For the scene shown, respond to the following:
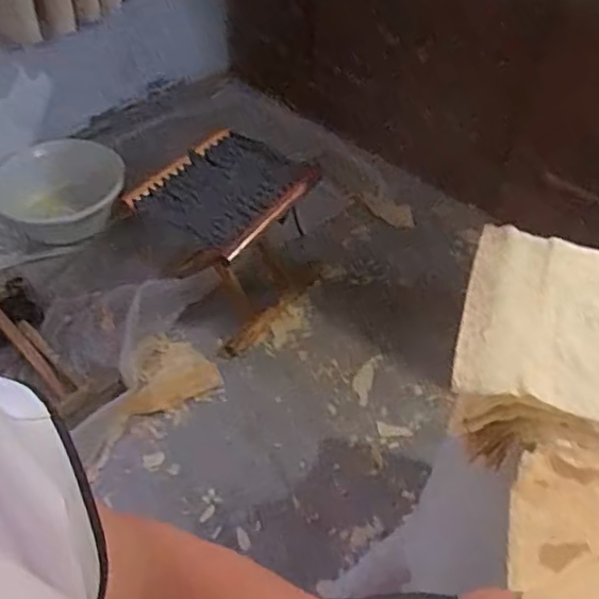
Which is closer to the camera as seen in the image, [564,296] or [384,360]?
[564,296]

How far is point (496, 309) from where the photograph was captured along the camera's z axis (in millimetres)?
769

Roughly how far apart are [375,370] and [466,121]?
569mm

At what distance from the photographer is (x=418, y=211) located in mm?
1668

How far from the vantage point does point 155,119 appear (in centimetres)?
194.7

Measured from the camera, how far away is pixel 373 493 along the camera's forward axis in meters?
1.16

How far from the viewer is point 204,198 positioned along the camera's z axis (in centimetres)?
131.2

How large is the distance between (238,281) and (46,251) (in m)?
0.48

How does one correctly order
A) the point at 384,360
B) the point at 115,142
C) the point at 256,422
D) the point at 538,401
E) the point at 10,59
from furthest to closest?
the point at 115,142
the point at 10,59
the point at 384,360
the point at 256,422
the point at 538,401

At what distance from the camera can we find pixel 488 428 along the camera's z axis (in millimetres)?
745

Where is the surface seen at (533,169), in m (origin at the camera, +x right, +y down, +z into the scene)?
(0.534, -0.296, 1.498)

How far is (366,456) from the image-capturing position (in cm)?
121.9

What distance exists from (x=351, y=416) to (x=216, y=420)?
0.26 meters

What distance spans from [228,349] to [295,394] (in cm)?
16.9

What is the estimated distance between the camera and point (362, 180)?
1.62 m

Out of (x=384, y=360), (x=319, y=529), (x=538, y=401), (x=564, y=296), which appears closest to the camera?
(x=538, y=401)

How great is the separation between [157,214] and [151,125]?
72.4 centimetres

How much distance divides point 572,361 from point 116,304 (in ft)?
3.04

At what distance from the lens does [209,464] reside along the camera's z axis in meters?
1.18

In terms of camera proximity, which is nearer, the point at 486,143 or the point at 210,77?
the point at 486,143

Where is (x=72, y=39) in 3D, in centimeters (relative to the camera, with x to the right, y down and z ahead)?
(-54.8, -62.7, 157.6)

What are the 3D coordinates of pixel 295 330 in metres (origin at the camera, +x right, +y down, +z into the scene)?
(-0.009, 0.067, 1.420)

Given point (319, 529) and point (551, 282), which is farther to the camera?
point (319, 529)
